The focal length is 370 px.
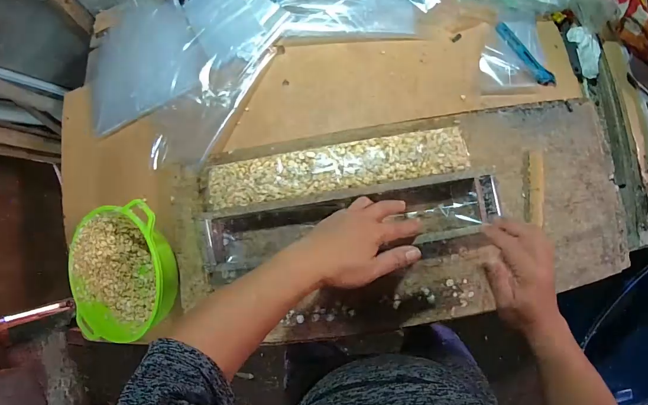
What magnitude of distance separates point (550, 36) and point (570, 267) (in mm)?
413

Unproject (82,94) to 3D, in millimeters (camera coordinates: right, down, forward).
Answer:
(-520, -221, 625)

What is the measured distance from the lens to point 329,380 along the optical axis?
42.2cm

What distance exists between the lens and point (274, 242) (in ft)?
1.79

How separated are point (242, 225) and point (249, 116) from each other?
177mm

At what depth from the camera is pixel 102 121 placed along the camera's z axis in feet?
1.97

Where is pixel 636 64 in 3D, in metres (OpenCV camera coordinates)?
(0.578, -0.256, 0.455)

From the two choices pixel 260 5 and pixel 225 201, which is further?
pixel 260 5

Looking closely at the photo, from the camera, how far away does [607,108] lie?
515 mm

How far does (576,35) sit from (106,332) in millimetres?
976

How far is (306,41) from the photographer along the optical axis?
1.882ft

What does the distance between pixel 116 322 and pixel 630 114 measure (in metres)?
0.96

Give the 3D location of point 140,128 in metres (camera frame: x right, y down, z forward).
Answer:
(-0.337, -0.130, 0.593)

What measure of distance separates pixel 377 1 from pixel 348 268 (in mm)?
448

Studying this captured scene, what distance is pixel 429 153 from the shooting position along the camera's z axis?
0.47 metres

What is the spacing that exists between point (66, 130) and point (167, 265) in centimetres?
41.0

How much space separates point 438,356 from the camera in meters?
0.61

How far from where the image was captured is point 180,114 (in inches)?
23.15

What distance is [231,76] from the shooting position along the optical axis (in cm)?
57.7
